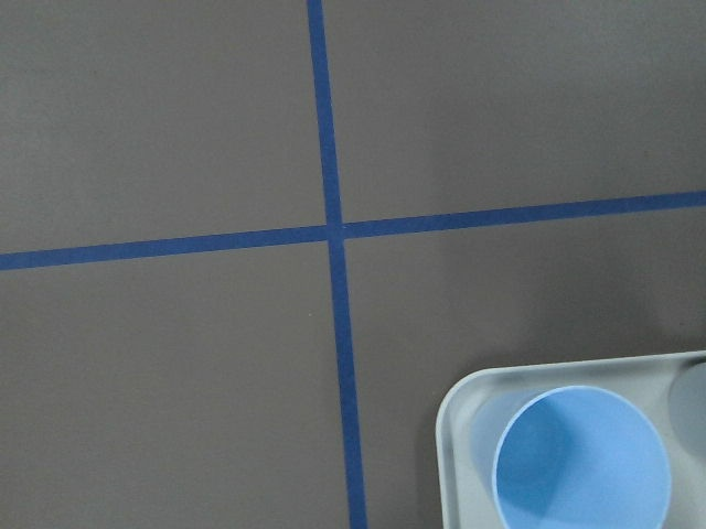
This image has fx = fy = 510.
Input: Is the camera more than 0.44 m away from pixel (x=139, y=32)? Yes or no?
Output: No
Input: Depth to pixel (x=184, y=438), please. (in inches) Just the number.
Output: 11.4
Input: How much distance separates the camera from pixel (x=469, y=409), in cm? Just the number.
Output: 29.7
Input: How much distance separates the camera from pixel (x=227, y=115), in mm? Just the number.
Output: 319
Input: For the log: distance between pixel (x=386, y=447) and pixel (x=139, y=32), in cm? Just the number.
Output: 29.8
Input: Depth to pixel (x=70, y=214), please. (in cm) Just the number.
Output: 30.5
